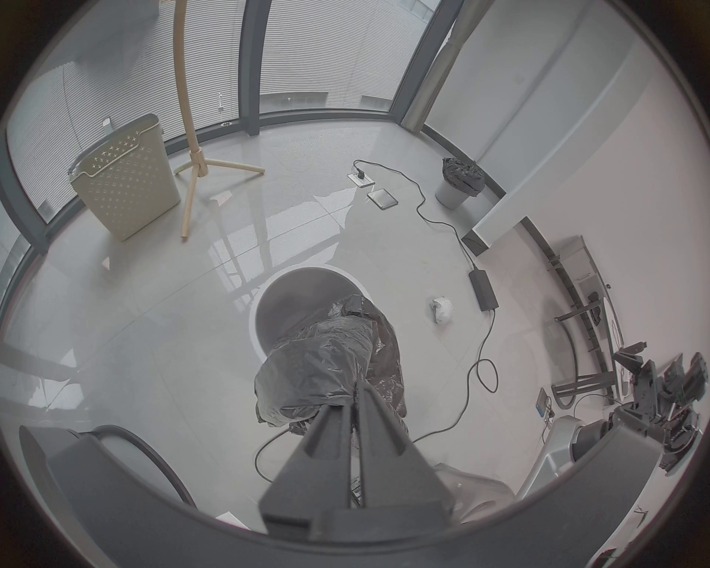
Measured from the camera, the spot at (300, 172) is 84.2 centimetres away.
The estimated depth of the spot at (362, 133) from the camera is 123.0 centimetres.
The depth of the spot at (216, 355) is 44.8 centimetres.
A straight line from the spot at (231, 360) to the spot at (449, 257) would be 97.7 centimetres long.
Relative to the camera, the spot at (470, 413) sits at a depth of 57.4 centimetres.
From the look of it, the spot at (231, 360) is 45.6 centimetres from the camera.
The range from the camera to the spot at (449, 257) is 88.2 centimetres.
